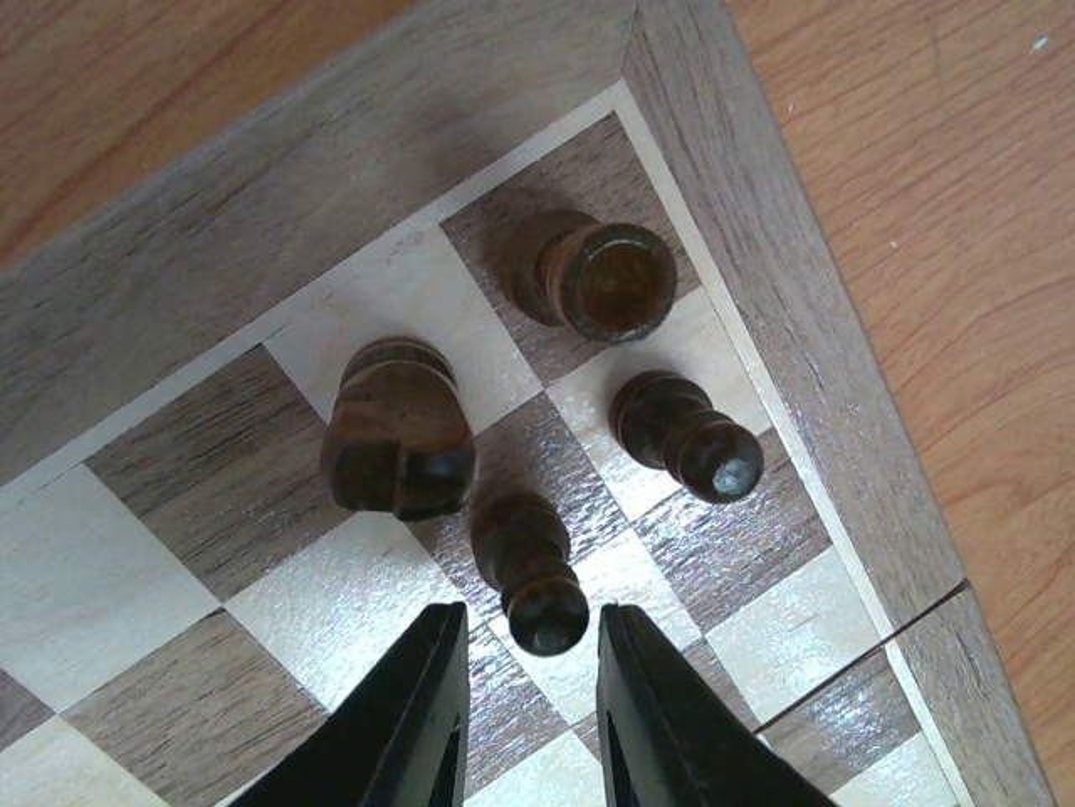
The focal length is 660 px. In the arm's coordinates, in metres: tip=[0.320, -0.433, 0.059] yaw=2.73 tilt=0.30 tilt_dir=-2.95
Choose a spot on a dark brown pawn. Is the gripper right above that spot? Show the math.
Dark brown pawn: at (521, 542)
Where the gripper would land: (536, 644)
Error right in the picture ≈ 0.000 m
Error up in the picture ≈ 0.012 m
Picture right, in the arm's axes = (cos(yaw), sin(yaw)) = (cos(2.73), sin(2.73)) = (-0.916, 0.400)
Picture up, in the arm's axes = (-sin(yaw), cos(yaw)) = (-0.400, -0.916)
Move = error right × picture right + error up × picture up = 0.000 × (-0.916, 0.400) + 0.012 × (-0.400, -0.916) = (-0.005, -0.011) m
Target = tip + move = (0.320, -0.433) + (-0.005, -0.011) = (0.315, -0.444) m
Length of the move = √((-0.005)² + (-0.011)²) = 0.012 m
Lined up (within 0.02 m)? 0.012 < 0.02, so yes
